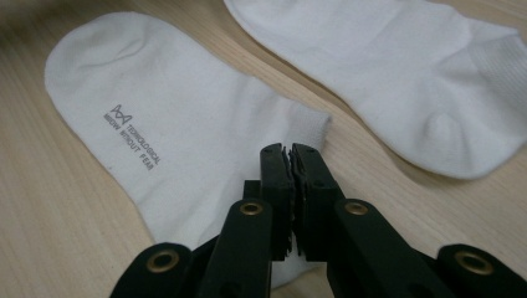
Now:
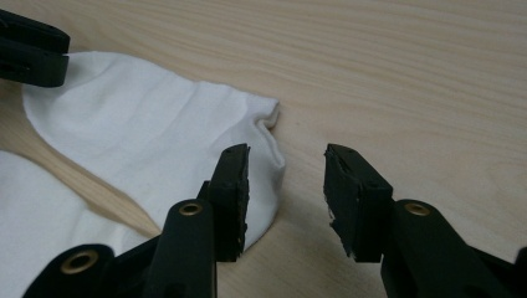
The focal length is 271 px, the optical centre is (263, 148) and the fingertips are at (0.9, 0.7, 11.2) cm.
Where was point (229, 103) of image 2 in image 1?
[451, 26]
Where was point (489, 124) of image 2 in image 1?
out of view
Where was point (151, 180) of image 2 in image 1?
[368, 86]
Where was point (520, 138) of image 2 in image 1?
out of view
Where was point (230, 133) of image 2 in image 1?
[459, 57]
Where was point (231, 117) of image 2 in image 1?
[455, 40]
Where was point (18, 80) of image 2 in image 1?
out of view
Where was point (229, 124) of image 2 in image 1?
[454, 48]
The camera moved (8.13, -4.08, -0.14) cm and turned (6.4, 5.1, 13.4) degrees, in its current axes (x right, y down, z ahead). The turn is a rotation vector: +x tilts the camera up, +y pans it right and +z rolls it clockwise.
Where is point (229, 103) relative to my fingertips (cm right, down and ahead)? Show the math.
Same point in image 1: (451, 26)
Lens distortion: small
Corrected for the turn = (451, 26) rotated by (-6.4, -5.1, -13.4) degrees = (383, 32)
Parallax in x = 383 − 229 = 154 px
Pixels from centre = 383 − 263 = 120 px
Depth = (focal length × move right − pixels from centre × move ahead) ÷ parallax = (271 × 8.13 − 120 × (-0.14)) ÷ 154 = (2203.23 − (-16.8)) ÷ 154 = 2220.03 ÷ 154 = 14.4 cm
Right of the camera = (x − centre x) × depth ÷ focal length = (229 − 263) × 14.4 ÷ 271 = -1.8 cm
Down from the camera = (y − centre y) × depth ÷ focal length = (103 − 148) × 14.4 ÷ 271 = -2.4 cm
Offset = (right, down, depth) − fingertips = (-1.8, -2.4, 14.4) − (0.9, 0.7, 11.2) = (-2.7, -3.1, 3.2) cm
Would closing now pinch that exact spot? no
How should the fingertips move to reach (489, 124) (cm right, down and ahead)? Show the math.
Same point in image 1: out of view, so can't triangulate
Depth ≈ 13.5 cm
Right of the camera = (x − centre x) × depth ÷ focal length = (489 − 263) × 13.5 ÷ 271 = 11.3 cm
Down from the camera = (y − centre y) × depth ÷ focal length = (124 − 148) × 13.5 ÷ 271 = -1.2 cm
Offset = (right, down, depth) − fingertips = (11.3, -1.2, 13.5) − (0.9, 0.7, 11.2) = (10.4, -1.9, 2.3) cm
Would closing now pinch that exact spot? no
